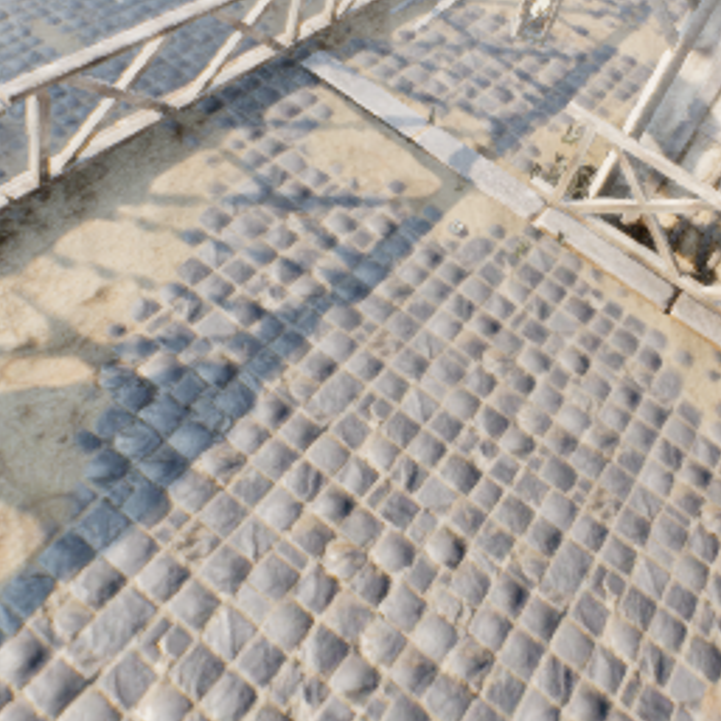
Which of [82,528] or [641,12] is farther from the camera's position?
[641,12]

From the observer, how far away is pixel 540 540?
6.42m

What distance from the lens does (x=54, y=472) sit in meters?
6.05

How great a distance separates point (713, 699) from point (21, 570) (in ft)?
14.1

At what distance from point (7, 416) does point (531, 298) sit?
402 cm

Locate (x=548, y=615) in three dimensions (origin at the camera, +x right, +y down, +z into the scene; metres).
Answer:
(1.26, 1.59, 6.14)

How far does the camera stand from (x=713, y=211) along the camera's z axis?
24.7 ft

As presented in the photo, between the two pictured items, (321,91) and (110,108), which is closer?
(110,108)

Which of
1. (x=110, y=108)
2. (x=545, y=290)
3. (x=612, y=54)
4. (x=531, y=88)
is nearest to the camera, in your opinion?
(x=110, y=108)

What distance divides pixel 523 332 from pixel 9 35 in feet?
30.8

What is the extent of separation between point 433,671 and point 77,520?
2312 mm

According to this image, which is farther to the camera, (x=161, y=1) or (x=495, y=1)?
(x=161, y=1)

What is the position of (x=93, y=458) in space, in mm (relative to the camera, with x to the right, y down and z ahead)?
(-1623, 537, 6137)

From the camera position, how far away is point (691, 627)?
20.6 feet

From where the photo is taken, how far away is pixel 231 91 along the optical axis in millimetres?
8285

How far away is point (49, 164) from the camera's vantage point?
689 centimetres

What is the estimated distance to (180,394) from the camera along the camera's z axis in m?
6.50

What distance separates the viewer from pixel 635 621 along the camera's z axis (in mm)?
6231

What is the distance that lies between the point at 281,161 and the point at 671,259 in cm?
360

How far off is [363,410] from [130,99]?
306 cm

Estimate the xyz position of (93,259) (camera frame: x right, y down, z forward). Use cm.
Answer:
(-194, -81, 696)

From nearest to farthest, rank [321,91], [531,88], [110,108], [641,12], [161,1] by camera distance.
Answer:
[110,108], [321,91], [531,88], [641,12], [161,1]

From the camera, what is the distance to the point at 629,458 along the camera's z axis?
693 cm
